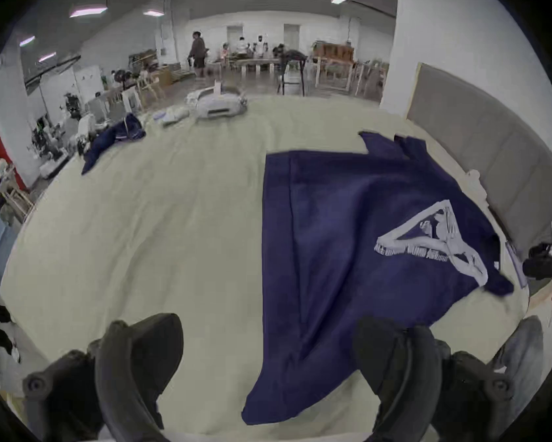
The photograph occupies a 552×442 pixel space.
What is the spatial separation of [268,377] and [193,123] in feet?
2.47

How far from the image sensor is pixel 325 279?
230 millimetres

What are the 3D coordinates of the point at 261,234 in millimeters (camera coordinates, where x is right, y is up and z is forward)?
(-23, -21, 288)

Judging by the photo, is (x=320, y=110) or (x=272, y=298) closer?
(x=272, y=298)

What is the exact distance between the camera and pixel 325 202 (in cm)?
31.5

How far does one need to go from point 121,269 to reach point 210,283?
167 millimetres

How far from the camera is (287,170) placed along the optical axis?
1.226 ft

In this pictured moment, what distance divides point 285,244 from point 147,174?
0.39 m

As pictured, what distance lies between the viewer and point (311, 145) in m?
0.48

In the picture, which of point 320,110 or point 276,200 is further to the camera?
point 320,110

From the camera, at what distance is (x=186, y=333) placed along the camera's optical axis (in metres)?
0.19

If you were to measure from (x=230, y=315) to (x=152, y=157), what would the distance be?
0.48 m

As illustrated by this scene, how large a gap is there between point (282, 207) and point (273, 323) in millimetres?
185

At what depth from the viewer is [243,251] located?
268mm

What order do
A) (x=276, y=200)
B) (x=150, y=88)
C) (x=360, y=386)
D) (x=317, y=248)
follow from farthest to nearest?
(x=150, y=88)
(x=276, y=200)
(x=317, y=248)
(x=360, y=386)

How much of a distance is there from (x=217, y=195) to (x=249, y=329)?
0.24 meters

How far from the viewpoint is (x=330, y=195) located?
324 mm

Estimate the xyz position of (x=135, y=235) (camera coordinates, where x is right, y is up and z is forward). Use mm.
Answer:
(-254, -23, 275)

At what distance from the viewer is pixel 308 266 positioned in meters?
0.24

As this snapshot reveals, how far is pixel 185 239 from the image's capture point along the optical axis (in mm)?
277

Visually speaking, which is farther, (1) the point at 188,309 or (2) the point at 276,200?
(2) the point at 276,200

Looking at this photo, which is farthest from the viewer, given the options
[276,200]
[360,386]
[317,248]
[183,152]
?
[183,152]

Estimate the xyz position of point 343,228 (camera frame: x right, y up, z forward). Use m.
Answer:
(0.103, -0.010, 0.275)
